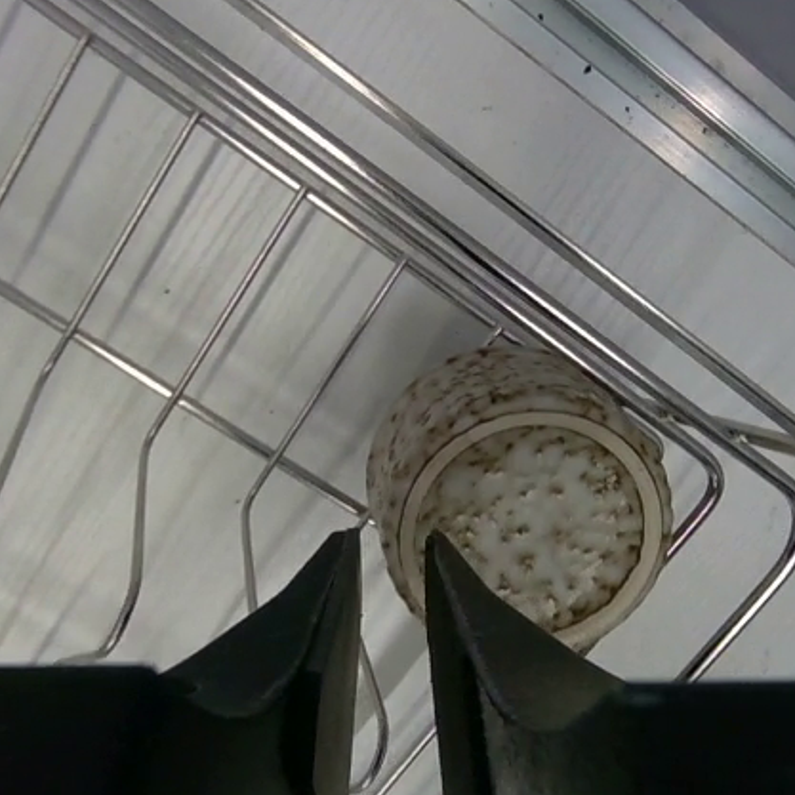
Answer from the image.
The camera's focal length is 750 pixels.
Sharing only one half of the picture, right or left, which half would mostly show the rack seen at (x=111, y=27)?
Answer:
left
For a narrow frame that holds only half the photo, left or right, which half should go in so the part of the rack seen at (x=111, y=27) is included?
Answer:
left
